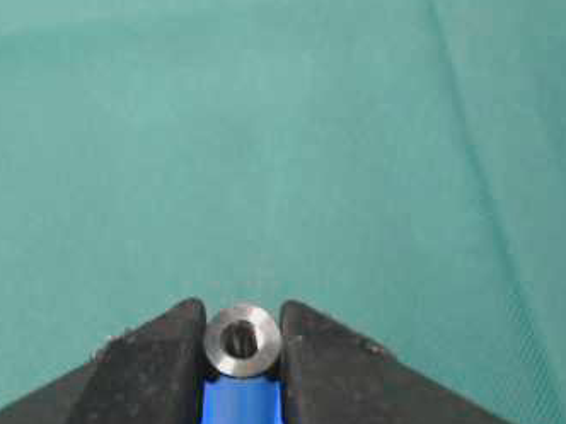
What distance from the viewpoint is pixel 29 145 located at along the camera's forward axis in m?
0.305

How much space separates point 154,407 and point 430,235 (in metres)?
0.188

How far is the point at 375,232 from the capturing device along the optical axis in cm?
29.1

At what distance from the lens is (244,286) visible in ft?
0.925

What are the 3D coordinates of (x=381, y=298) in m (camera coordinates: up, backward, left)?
(-0.022, -0.281, -0.025)

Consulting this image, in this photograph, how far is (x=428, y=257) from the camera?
0.941 feet

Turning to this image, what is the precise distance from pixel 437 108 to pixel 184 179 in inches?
2.88

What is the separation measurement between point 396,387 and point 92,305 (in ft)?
0.570

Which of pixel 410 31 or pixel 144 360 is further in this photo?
pixel 410 31

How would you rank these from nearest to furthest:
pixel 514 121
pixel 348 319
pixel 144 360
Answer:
pixel 144 360 < pixel 348 319 < pixel 514 121

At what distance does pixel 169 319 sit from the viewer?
139 millimetres

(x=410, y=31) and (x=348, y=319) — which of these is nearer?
(x=348, y=319)

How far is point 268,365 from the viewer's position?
13.8 centimetres

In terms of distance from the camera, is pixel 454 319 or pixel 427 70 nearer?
pixel 454 319

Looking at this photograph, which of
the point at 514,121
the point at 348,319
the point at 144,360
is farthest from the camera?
the point at 514,121

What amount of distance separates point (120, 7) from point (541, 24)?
123mm

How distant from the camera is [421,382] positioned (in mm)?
118

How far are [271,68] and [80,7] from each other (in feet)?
0.200

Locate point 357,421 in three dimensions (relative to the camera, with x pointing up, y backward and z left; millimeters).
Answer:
(-20, -107, -7)

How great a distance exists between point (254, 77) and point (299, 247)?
2.24 inches

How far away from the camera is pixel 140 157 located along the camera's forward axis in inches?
11.92

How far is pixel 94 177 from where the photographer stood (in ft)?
0.982

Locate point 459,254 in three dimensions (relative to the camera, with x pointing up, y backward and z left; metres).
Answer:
(-0.011, -0.287, -0.045)
